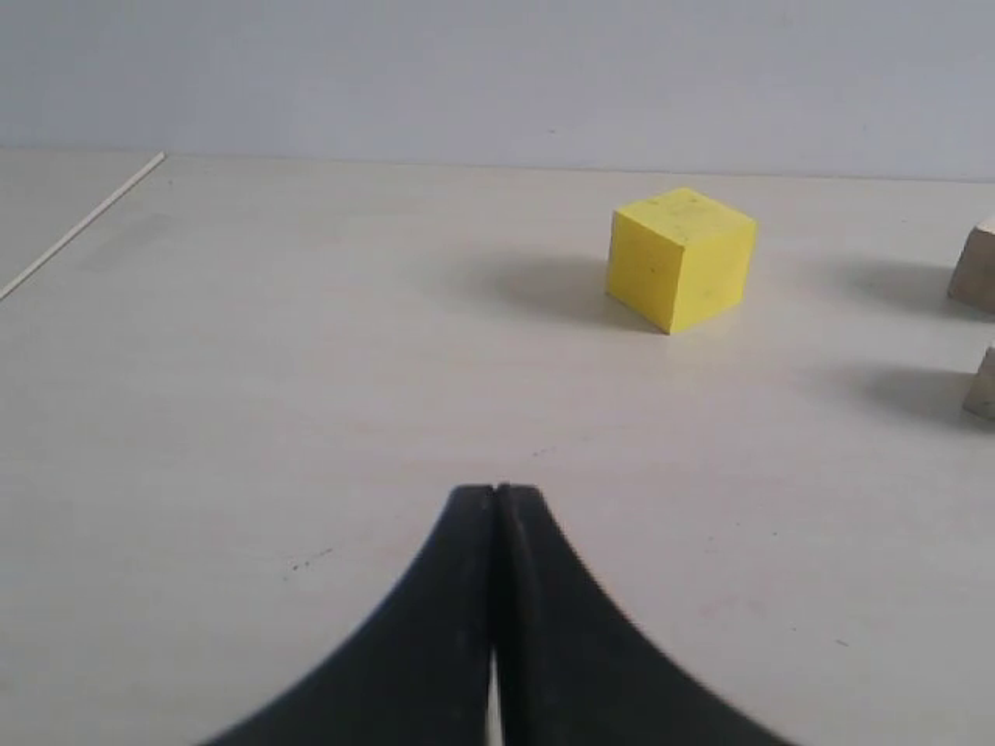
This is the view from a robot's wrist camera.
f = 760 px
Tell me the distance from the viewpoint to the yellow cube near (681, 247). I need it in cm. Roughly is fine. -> Approximately 42 cm.
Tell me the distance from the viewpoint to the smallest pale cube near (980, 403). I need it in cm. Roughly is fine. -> Approximately 40 cm.
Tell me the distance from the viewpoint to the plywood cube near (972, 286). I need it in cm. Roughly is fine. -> Approximately 48 cm.
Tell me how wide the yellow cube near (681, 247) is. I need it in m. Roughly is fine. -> About 0.08 m across.
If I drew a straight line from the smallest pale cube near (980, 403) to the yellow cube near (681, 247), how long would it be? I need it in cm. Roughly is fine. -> approx 17 cm
